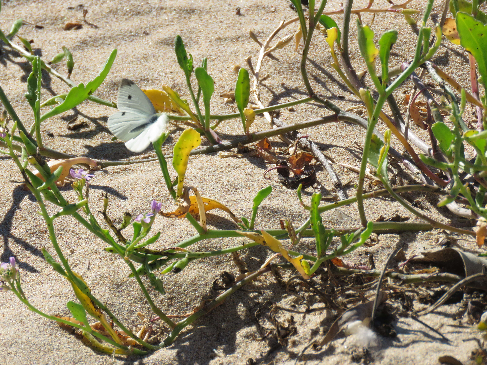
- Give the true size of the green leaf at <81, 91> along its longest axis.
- Approx. 4.5 centimetres.
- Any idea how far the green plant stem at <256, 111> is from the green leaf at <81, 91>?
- Approx. 10.3 centimetres.
